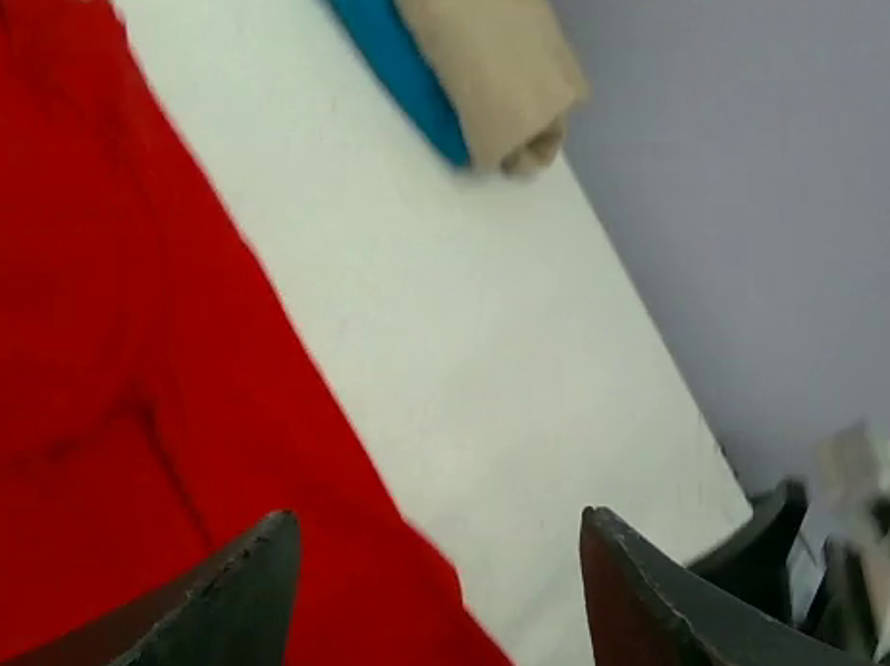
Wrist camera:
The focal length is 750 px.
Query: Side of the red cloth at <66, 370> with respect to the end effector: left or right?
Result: Left
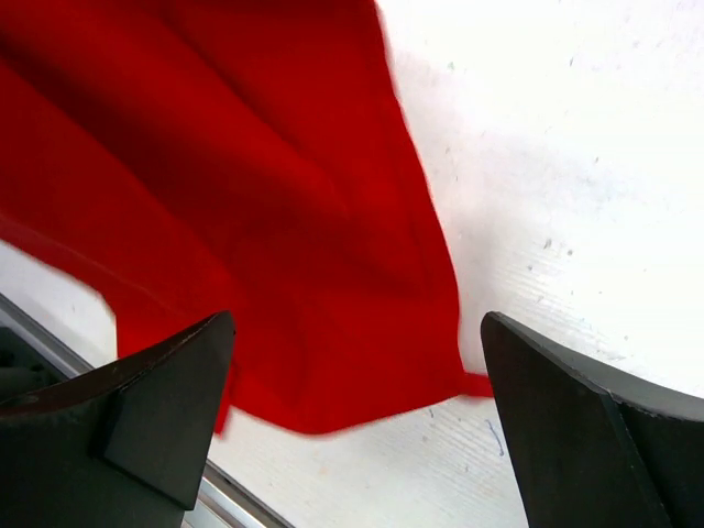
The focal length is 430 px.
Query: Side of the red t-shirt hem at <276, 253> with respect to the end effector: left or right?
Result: Left
